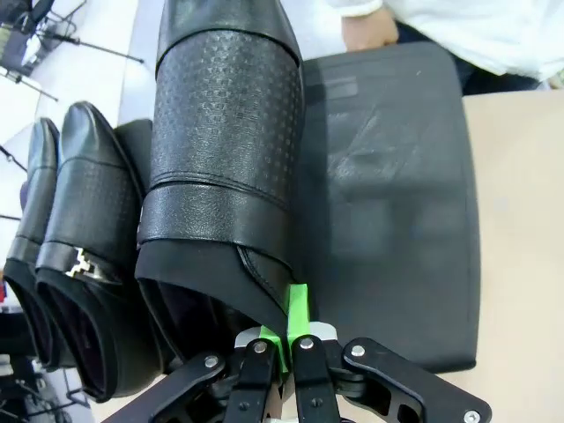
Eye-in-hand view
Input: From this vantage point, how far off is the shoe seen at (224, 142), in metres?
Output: Close to 0.114 m.
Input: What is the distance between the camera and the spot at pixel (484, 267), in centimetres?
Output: Roughly 26.4 cm.
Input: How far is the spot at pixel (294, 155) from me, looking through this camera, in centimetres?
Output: Its depth is about 13.6 cm.
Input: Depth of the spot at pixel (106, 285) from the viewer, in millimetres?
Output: Roughly 211 mm.
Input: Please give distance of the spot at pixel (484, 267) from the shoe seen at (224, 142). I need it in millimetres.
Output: Just about 272 mm.
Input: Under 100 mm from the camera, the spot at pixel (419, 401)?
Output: yes
